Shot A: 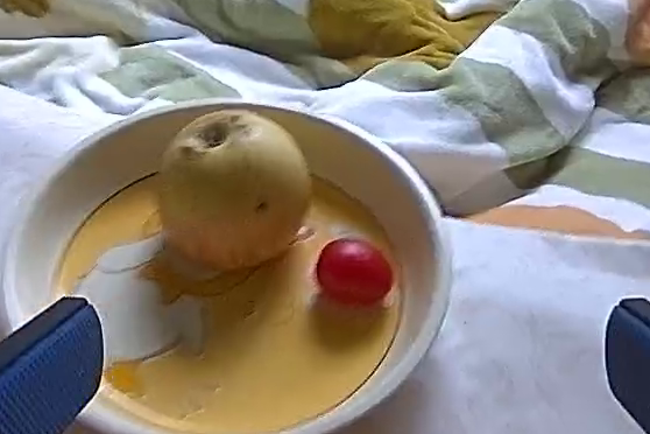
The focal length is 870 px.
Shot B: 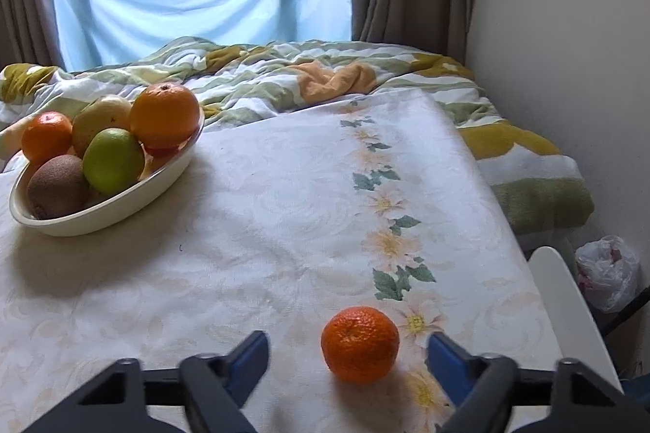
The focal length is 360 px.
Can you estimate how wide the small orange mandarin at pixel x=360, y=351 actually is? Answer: To fit around the small orange mandarin at pixel x=360, y=351, the fingers should spread 35 millimeters.
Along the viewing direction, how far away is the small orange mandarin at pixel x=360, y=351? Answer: Relative to the camera, the small orange mandarin at pixel x=360, y=351 sits at a depth of 150 millimeters.
